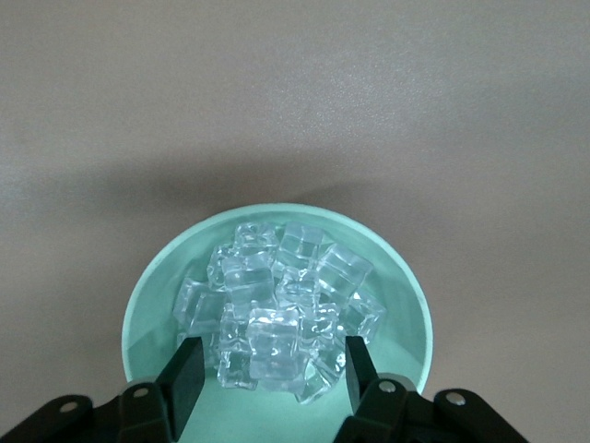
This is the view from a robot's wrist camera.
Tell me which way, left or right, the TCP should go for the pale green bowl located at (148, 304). Pretty sure it's left.
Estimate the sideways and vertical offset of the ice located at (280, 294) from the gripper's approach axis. Shift 3 mm right and 22 mm up.
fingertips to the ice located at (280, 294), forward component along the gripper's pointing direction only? The ice located at (280, 294) is 16 mm ahead.
